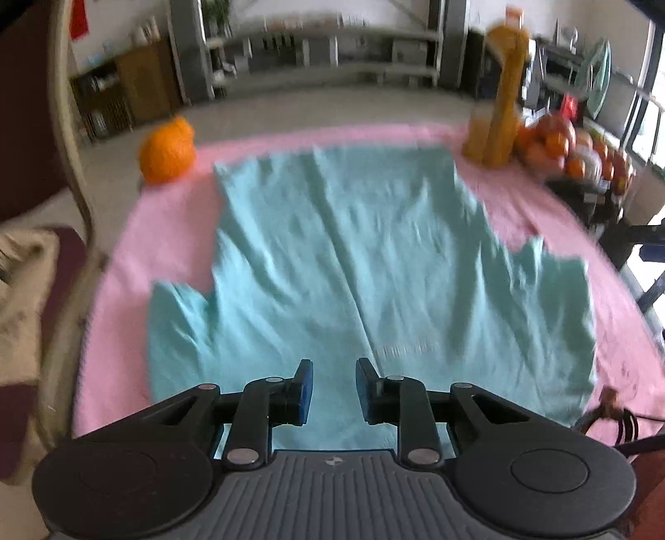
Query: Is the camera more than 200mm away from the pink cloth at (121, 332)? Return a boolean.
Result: true
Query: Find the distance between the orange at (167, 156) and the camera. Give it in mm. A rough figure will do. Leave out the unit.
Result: 382
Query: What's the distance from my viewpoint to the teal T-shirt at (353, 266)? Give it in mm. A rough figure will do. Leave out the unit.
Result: 316
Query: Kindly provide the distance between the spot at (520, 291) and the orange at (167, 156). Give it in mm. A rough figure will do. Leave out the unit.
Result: 505
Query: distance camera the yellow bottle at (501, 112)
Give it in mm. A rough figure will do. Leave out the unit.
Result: 368
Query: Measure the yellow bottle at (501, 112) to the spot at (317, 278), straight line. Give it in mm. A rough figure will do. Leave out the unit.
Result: 386
